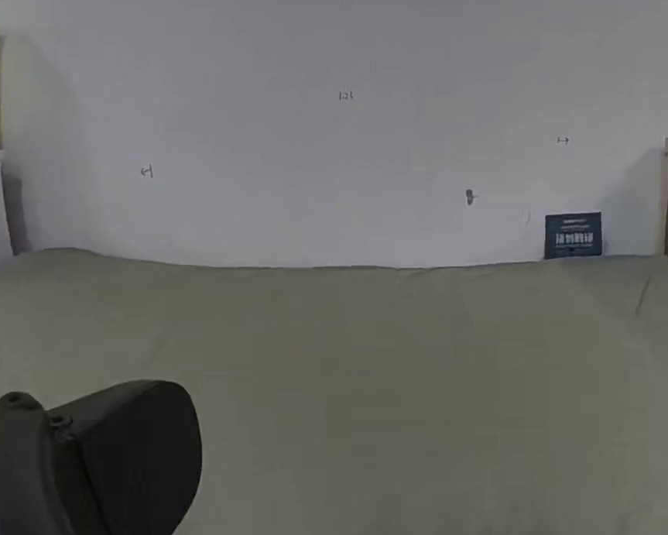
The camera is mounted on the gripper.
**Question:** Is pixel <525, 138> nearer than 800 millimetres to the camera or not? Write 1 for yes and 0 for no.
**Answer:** 0

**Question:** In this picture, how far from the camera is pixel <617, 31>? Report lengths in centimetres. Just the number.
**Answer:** 93.9

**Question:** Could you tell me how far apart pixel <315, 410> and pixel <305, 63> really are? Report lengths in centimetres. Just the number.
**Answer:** 91.5

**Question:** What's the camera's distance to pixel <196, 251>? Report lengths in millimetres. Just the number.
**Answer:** 1354

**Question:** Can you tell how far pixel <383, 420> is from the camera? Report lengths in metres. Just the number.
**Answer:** 0.574

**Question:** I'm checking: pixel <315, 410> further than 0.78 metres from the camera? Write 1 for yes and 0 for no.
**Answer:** 0

